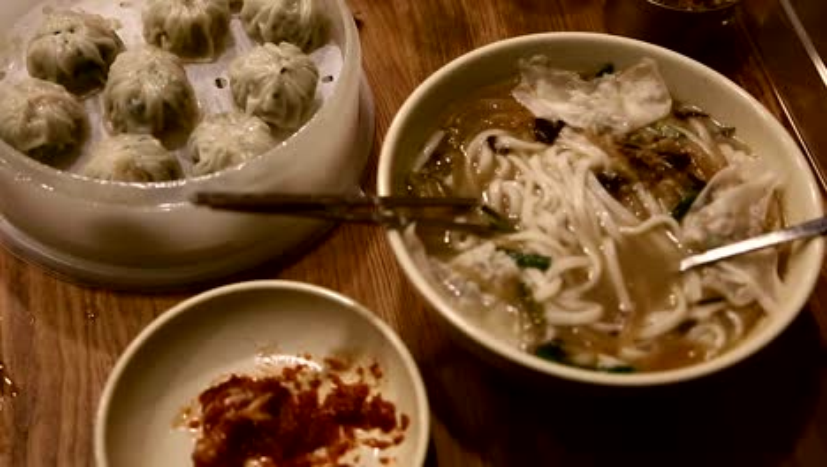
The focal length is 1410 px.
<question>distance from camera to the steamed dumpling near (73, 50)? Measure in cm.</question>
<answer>roughly 77 centimetres</answer>
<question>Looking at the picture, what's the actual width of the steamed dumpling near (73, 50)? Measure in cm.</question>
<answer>roughly 5 centimetres</answer>
